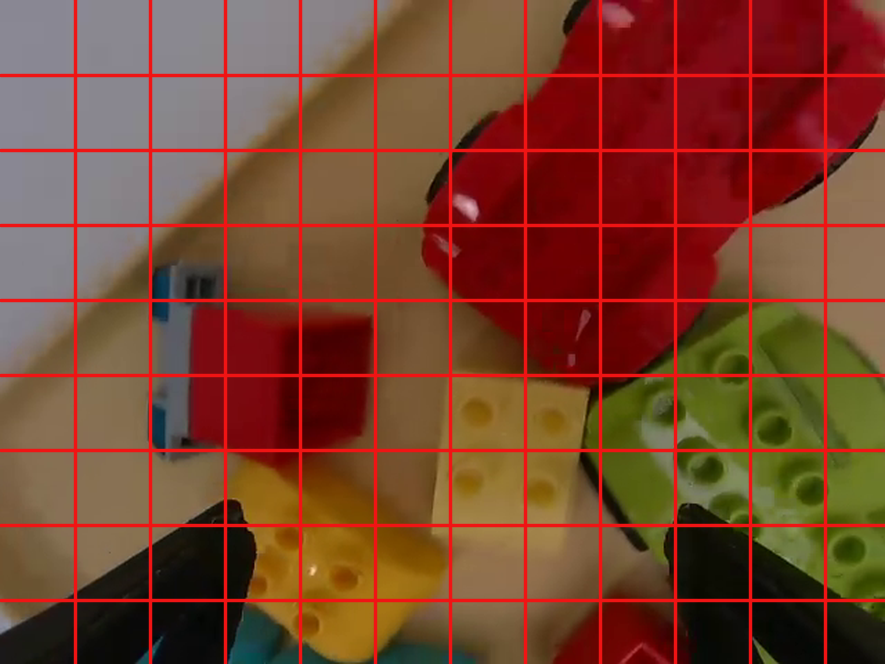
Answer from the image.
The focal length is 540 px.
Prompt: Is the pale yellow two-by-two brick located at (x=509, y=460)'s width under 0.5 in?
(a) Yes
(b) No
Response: (b)

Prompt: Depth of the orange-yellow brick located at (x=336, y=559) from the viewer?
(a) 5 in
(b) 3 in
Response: (a)

